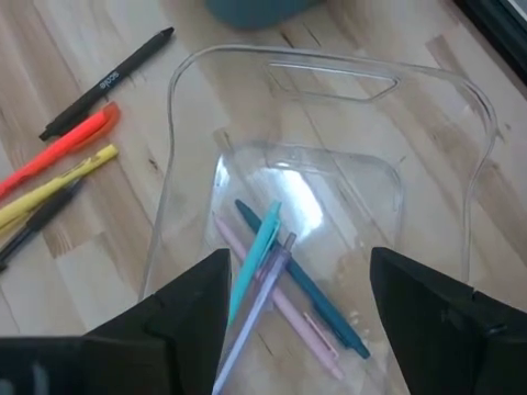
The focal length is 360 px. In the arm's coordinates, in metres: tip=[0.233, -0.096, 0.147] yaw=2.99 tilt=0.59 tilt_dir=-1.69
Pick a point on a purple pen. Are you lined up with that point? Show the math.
Purple pen: at (279, 258)
Where the gripper would land: (286, 273)
Offset right in the picture: about -0.005 m
Offset up in the picture: about 0.010 m
Picture right, in the arm's axes = (cos(yaw), sin(yaw)) = (cos(2.99), sin(2.99)) = (-0.989, 0.151)
Picture up, in the arm's axes = (-sin(yaw), cos(yaw)) = (-0.151, -0.989)
Move = offset right * picture right + offset up * picture up = -0.005 * (-0.989, 0.151) + 0.010 * (-0.151, -0.989) = (0.003, -0.011) m
New position = tip + move = (0.233, -0.096) + (0.003, -0.011) = (0.236, -0.107) m
Length of the move = sqrt(0.003^2 + (-0.011)^2) = 0.011 m
Lined up (within 0.02 m)? 0.011 < 0.02, so yes
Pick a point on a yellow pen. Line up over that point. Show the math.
Yellow pen: at (10, 215)
Where the gripper would land: (286, 273)
Offset right in the picture: about -0.212 m
Offset up in the picture: about 0.043 m
Picture right, in the arm's axes = (cos(yaw), sin(yaw)) = (cos(2.99), sin(2.99)) = (-0.989, 0.151)
Picture up, in the arm's axes = (-sin(yaw), cos(yaw)) = (-0.151, -0.989)
Move = offset right * picture right + offset up * picture up = -0.212 * (-0.989, 0.151) + 0.043 * (-0.151, -0.989) = (0.203, -0.075) m
New position = tip + move = (0.233, -0.096) + (0.203, -0.075) = (0.436, -0.171) m
Length of the move = sqrt(0.203^2 + (-0.075)^2) = 0.216 m
Lined up already (within 0.02 m)? 0.216 >= 0.02, so no
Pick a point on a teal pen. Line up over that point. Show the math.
Teal pen: at (267, 235)
Where the gripper would land: (286, 273)
Offset right in the picture: about -0.013 m
Offset up in the picture: about 0.026 m
Picture right, in the arm's axes = (cos(yaw), sin(yaw)) = (cos(2.99), sin(2.99)) = (-0.989, 0.151)
Picture up, in the arm's axes = (-sin(yaw), cos(yaw)) = (-0.151, -0.989)
Move = offset right * picture right + offset up * picture up = -0.013 * (-0.989, 0.151) + 0.026 * (-0.151, -0.989) = (0.009, -0.028) m
New position = tip + move = (0.233, -0.096) + (0.009, -0.028) = (0.242, -0.124) m
Length of the move = sqrt(0.009^2 + (-0.028)^2) = 0.029 m
Lined up already (within 0.02 m)? 0.029 >= 0.02, so no
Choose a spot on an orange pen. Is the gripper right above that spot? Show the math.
Orange pen: at (96, 126)
Where the gripper would land: (286, 273)
Offset right in the picture: about -0.154 m
Offset up in the picture: about 0.118 m
Picture right, in the arm's axes = (cos(yaw), sin(yaw)) = (cos(2.99), sin(2.99)) = (-0.989, 0.151)
Picture up, in the arm's axes = (-sin(yaw), cos(yaw)) = (-0.151, -0.989)
Move = offset right * picture right + offset up * picture up = -0.154 * (-0.989, 0.151) + 0.118 * (-0.151, -0.989) = (0.134, -0.140) m
New position = tip + move = (0.233, -0.096) + (0.134, -0.140) = (0.367, -0.236) m
Length of the move = sqrt(0.134^2 + (-0.140)^2) = 0.194 m
Lined up (within 0.02 m)? 0.194 >= 0.02, so no
